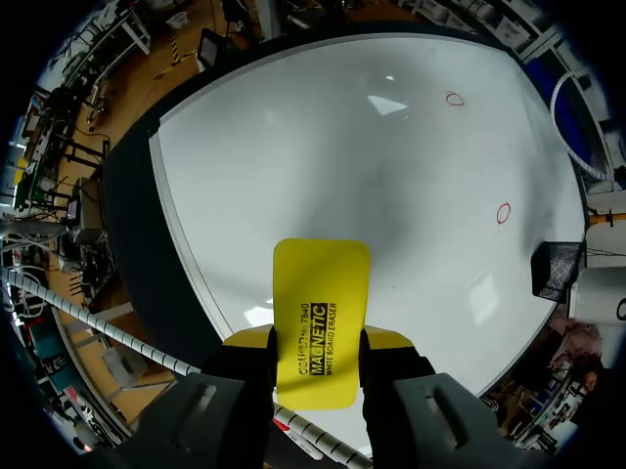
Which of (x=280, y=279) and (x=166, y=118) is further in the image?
(x=166, y=118)

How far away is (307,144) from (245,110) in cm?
8.3

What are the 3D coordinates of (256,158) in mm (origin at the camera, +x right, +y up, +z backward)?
(-58, 76, -179)

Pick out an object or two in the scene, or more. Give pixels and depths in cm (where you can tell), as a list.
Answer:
- holder (556, 271)
- eraser (318, 319): 9.0 cm

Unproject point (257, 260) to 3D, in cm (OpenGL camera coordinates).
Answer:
(-5.4, -1.9, -17.9)

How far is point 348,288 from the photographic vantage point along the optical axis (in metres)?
0.093

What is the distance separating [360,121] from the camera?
18.1 centimetres

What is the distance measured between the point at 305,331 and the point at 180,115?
0.889 ft

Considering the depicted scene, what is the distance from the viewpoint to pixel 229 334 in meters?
0.178

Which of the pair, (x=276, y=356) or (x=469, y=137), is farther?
(x=469, y=137)

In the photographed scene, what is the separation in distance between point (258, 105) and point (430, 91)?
0.692 ft

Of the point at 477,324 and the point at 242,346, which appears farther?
the point at 477,324

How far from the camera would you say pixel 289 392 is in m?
0.088

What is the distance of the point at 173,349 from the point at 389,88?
40.2 centimetres

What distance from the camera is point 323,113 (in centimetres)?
18.0

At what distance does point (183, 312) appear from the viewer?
0.178 meters

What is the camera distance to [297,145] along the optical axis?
18.0 centimetres

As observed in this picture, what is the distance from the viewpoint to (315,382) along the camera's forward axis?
88 mm
